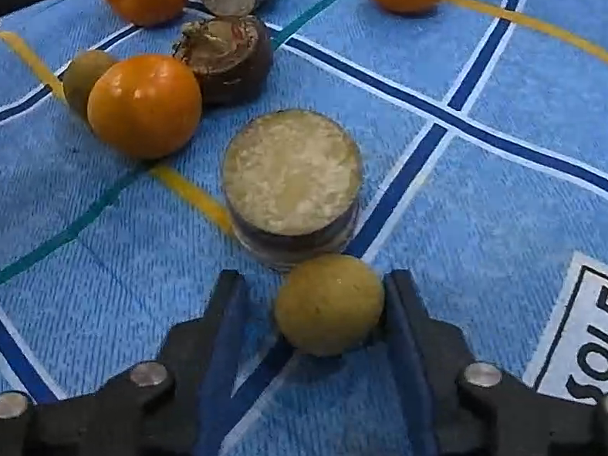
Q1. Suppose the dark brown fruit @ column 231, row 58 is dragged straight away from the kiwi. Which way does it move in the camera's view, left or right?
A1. Right

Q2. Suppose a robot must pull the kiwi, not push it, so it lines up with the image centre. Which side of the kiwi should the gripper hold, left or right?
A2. Right

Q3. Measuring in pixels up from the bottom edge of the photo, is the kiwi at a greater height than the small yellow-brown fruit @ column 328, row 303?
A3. Yes

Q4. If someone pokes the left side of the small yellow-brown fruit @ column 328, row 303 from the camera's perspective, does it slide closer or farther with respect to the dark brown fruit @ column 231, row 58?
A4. Farther

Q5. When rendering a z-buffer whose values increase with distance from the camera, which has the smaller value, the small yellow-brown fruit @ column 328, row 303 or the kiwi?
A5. The small yellow-brown fruit

